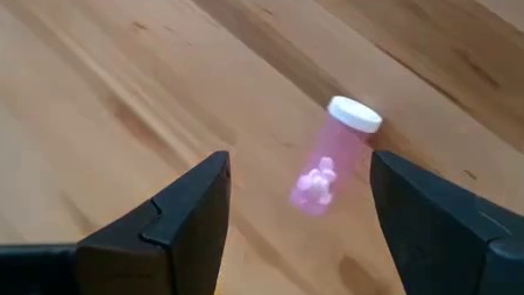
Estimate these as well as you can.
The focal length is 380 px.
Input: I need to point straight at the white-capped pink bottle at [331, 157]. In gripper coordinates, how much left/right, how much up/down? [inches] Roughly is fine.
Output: Right: 1 inch / down: 2 inches
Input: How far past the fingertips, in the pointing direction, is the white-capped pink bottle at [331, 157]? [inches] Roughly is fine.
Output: Roughly 4 inches
